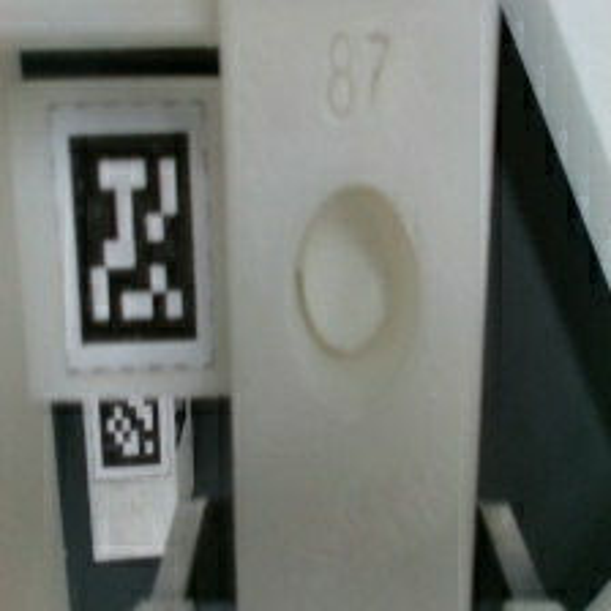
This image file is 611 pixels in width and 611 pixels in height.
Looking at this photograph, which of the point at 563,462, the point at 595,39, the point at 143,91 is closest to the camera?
the point at 143,91

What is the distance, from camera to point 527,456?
0.624 feet

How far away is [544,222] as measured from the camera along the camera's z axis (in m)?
0.177

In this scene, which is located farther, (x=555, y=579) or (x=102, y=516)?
(x=555, y=579)

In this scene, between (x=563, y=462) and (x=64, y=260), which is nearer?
(x=64, y=260)

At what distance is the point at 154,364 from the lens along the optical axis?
8.4 centimetres

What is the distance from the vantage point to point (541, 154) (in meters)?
0.174

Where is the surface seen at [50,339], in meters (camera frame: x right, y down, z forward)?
(-0.050, 0.004, 0.084)

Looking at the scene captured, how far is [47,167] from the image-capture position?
81 mm

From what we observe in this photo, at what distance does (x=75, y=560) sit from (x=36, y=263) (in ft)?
0.454

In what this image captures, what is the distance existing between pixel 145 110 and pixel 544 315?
0.167 metres

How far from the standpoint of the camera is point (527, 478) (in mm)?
192

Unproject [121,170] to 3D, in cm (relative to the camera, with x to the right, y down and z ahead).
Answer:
(-3.5, -1.4, 8.1)

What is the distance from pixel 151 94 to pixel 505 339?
0.512ft

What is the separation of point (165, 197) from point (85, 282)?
0.72 inches

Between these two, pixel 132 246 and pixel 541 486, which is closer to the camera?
pixel 132 246

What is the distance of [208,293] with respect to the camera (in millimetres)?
83

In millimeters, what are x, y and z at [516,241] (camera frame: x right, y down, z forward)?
(85, -14, 178)

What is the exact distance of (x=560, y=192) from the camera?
17.6cm

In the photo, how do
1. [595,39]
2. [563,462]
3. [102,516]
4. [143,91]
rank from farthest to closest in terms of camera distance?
[563,462], [102,516], [595,39], [143,91]

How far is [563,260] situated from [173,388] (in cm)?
16.3

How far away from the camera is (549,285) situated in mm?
181

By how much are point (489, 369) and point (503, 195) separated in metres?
0.042
